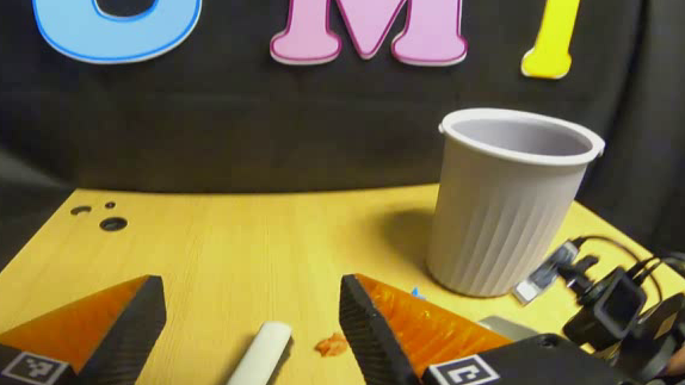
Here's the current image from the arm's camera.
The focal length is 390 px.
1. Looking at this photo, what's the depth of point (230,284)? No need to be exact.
approximately 20 inches
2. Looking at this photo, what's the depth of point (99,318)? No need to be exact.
approximately 4 inches
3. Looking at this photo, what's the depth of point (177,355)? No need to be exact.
approximately 15 inches
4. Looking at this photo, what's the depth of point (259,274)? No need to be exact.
approximately 21 inches
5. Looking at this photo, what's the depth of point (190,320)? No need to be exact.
approximately 17 inches
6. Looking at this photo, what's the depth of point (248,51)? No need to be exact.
approximately 23 inches
